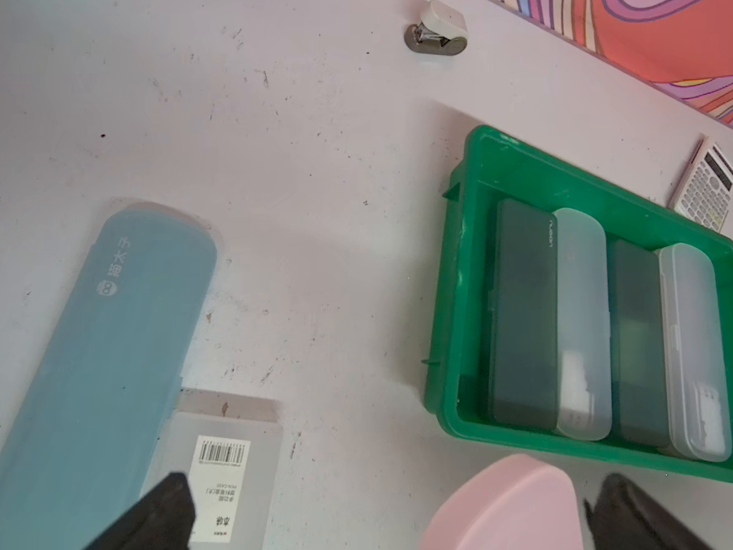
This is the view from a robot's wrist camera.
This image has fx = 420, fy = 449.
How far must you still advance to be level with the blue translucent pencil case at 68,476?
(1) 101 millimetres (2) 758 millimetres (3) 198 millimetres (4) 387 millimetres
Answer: (1)
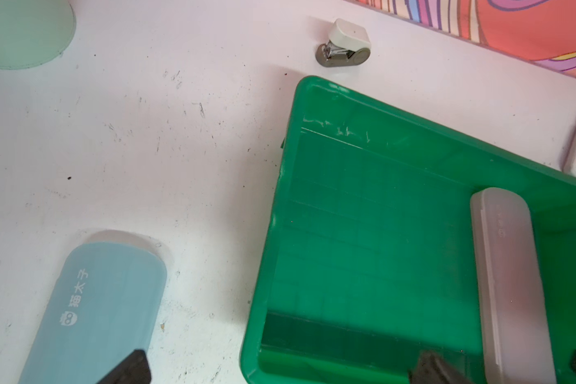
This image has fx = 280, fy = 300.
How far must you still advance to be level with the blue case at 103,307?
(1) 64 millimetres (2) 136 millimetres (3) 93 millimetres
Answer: (3)
